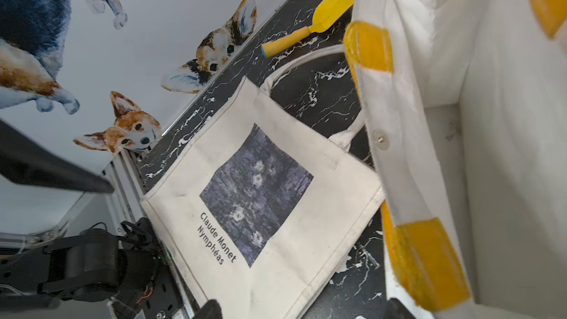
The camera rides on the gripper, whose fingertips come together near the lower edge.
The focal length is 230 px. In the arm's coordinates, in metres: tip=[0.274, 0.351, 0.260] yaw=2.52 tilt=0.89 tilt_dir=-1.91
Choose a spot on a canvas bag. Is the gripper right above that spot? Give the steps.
Canvas bag: at (304, 168)
Going straight down, the gripper lands at: (369, 288)
Error right in the image ≈ -0.074 m
Error up in the image ≈ 0.151 m
Image right, in the arm's axes = (cos(yaw), sin(yaw)) = (cos(2.52), sin(2.52)) = (-0.813, 0.582)
Image up, in the arm's axes = (-sin(yaw), cos(yaw)) = (-0.582, -0.813)
Move = error right · image right + error up · image up = -0.074 · (-0.813, 0.582) + 0.151 · (-0.582, -0.813) = (-0.028, -0.166) m
New position = tip + move = (0.274, 0.351) + (-0.028, -0.166) = (0.246, 0.185) m
Distance to move = √((-0.028)² + (-0.166)²) = 0.168 m
Lined up (within 0.02 m)? 0.168 ≥ 0.02, so no
